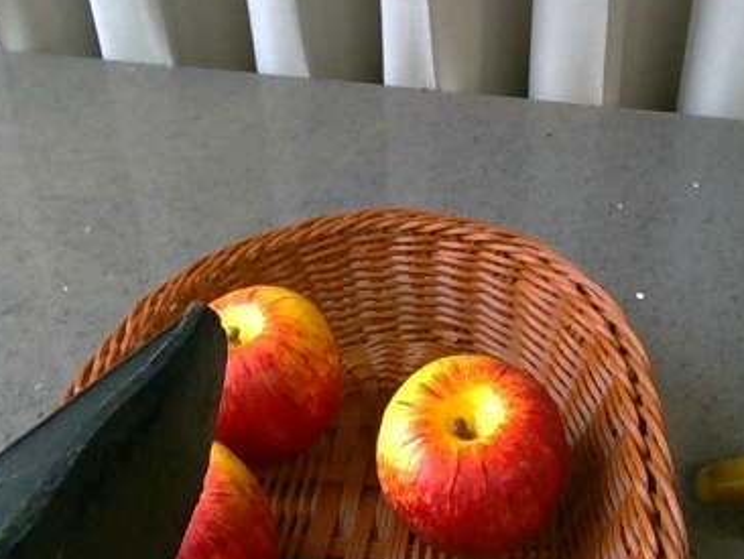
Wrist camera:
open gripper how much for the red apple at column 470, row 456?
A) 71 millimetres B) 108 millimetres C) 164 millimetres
A) 71 millimetres

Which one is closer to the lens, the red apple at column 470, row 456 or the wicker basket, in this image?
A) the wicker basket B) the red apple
B) the red apple

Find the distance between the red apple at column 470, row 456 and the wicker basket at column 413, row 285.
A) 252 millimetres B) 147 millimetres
B) 147 millimetres

